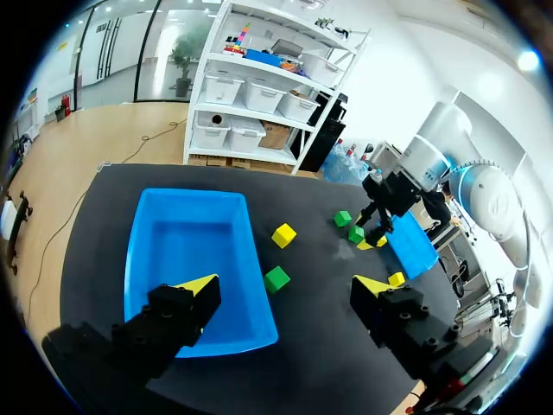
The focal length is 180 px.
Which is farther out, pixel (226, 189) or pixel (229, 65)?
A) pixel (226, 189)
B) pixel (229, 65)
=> B
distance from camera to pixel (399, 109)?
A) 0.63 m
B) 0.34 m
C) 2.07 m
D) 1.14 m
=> C
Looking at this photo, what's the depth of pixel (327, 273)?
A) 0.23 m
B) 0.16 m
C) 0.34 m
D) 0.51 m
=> C
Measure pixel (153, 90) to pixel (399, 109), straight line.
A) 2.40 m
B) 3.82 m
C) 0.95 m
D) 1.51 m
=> B
